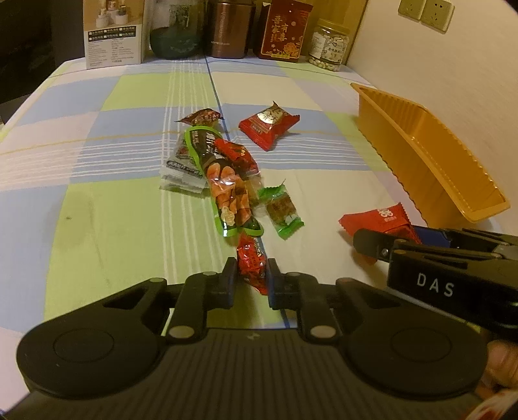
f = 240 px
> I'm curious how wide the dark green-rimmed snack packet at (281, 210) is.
22 millimeters
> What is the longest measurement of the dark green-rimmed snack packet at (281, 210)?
43 millimeters
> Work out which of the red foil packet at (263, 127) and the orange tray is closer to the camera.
The orange tray
